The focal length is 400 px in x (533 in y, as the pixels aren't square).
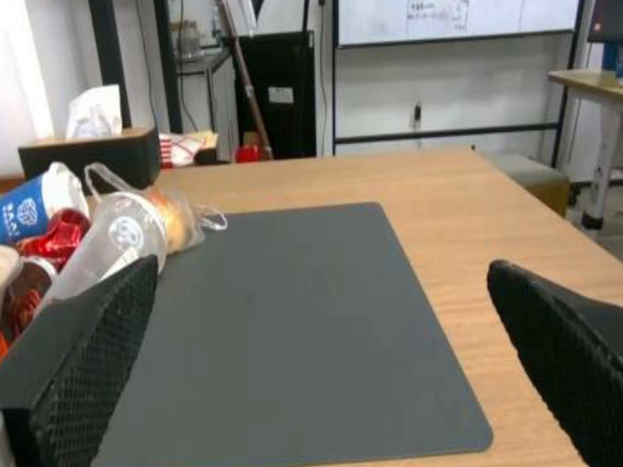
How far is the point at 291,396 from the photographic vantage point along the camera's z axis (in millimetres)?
307

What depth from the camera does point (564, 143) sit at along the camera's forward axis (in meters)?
2.780

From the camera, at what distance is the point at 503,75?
9.578ft

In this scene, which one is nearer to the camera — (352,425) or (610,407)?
(610,407)

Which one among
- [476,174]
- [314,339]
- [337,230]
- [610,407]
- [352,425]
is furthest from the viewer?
[476,174]

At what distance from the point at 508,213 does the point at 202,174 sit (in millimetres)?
536

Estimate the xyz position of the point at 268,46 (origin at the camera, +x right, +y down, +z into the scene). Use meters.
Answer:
(-0.285, -0.916, 2.632)

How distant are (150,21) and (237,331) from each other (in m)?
1.331

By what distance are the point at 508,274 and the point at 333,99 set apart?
2.633m

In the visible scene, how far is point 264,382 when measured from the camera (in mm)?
320

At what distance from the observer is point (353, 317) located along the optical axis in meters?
0.382

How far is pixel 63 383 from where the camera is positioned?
0.063 metres

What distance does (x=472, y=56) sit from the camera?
2.859 m

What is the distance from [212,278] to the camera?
45.3 cm

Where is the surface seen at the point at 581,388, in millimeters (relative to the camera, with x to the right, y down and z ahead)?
(57, 25, 88)

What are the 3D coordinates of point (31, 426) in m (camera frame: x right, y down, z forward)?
(-0.043, 0.022, 0.058)

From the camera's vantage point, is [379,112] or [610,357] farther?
[379,112]

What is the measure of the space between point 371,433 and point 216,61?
1.880m

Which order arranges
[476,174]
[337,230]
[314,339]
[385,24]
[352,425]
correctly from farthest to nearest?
[385,24], [476,174], [337,230], [314,339], [352,425]

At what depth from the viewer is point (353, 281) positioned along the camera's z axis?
433 mm

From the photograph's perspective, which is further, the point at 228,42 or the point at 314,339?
the point at 228,42

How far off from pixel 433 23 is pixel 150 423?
2584mm

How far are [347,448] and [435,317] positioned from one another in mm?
149
